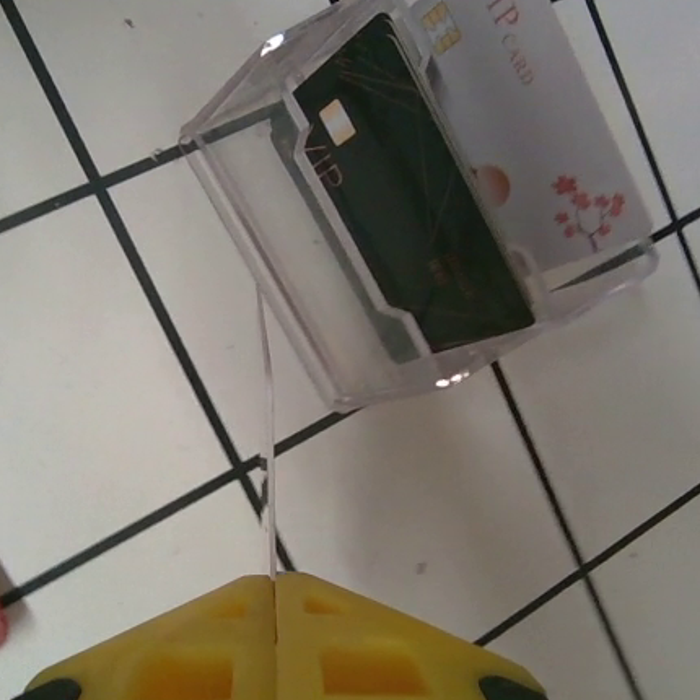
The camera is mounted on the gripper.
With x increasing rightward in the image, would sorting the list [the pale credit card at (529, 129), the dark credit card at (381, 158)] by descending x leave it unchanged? Yes.
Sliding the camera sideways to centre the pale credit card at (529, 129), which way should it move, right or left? Right.
